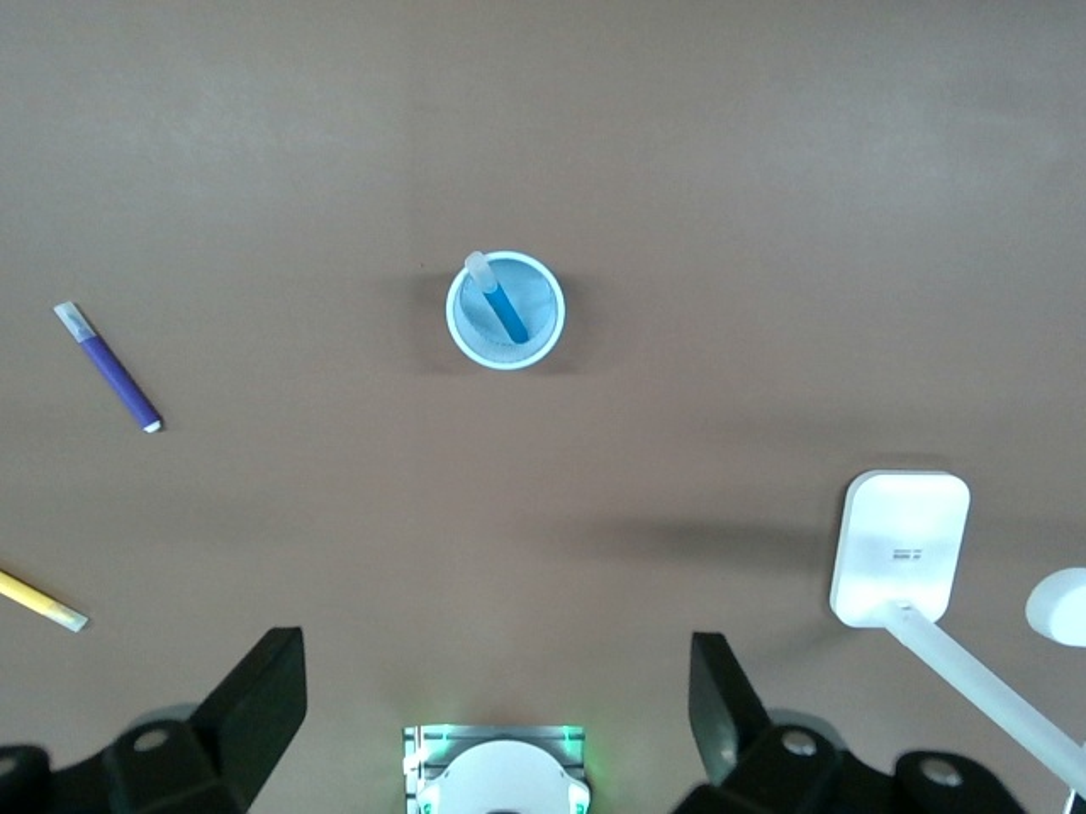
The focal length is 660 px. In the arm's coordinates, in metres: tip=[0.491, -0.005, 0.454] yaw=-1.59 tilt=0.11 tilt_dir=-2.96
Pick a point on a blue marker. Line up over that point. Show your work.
Blue marker: at (499, 295)
Where the gripper would land: (519, 365)
Gap right in the image ≈ -0.013 m
Gap up in the image ≈ 0.067 m
Image right, in the arm's axes = (cos(yaw), sin(yaw)) = (cos(-1.59), sin(-1.59)) = (-0.019, -1.000)
Image up, in the arm's axes = (-sin(yaw), cos(yaw)) = (1.000, -0.019)
Move = gap right × image right + gap up × image up = -0.013 × (-0.019, -1.000) + 0.067 × (1.000, -0.019) = (0.067, 0.012) m
Target = tip + move = (0.491, -0.005) + (0.067, 0.012) = (0.558, 0.007) m
Length of the move = √(0.067² + 0.012²) = 0.068 m
Lined up already (within 0.02 m)? 0.068 ≥ 0.02, so no
